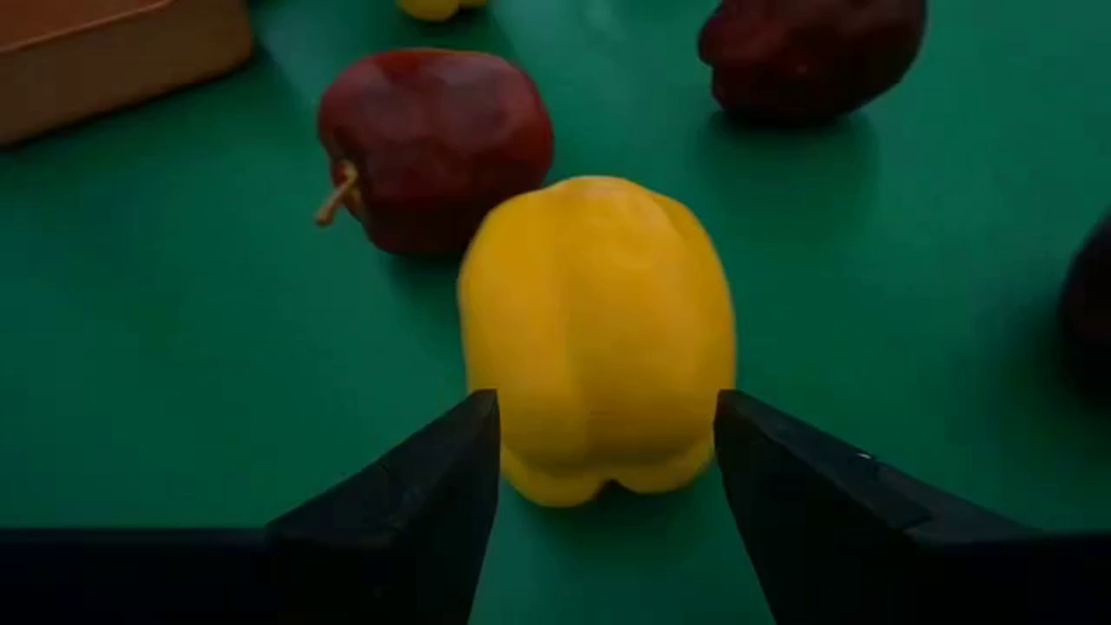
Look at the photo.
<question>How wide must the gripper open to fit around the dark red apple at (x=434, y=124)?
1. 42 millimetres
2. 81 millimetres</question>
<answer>2. 81 millimetres</answer>
